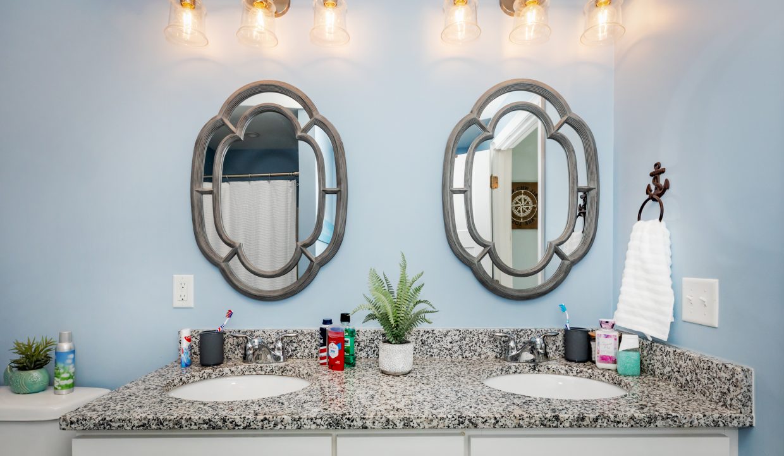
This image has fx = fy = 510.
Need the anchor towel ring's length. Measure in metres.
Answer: 0.17m
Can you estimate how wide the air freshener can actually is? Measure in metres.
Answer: 0.06m
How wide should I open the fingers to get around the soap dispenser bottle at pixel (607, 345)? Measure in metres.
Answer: 0.06m
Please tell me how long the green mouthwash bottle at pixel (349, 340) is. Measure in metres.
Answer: 0.16m
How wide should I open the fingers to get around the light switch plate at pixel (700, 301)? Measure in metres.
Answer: 0.12m
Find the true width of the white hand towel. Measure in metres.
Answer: 0.14m
